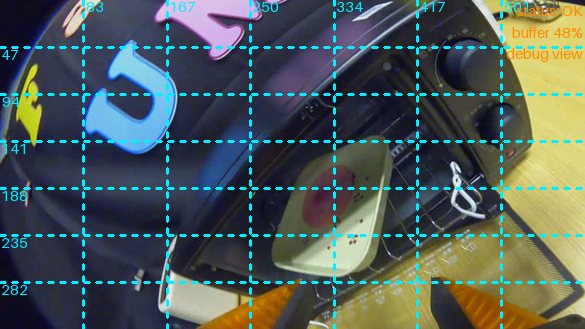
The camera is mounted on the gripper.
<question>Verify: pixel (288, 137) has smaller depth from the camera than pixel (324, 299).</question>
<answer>Yes</answer>
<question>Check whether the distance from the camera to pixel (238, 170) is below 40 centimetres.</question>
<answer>Yes</answer>
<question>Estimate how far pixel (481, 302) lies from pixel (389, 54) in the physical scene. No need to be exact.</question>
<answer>15 centimetres</answer>
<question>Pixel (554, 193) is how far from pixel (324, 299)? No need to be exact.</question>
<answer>26 centimetres</answer>
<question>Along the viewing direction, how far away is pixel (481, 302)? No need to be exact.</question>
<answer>8 centimetres</answer>
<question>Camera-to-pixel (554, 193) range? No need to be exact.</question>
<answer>13 centimetres</answer>
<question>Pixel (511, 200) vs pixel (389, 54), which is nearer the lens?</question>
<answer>Pixel (389, 54)</answer>
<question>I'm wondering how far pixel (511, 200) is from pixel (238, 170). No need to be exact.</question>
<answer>23 centimetres</answer>
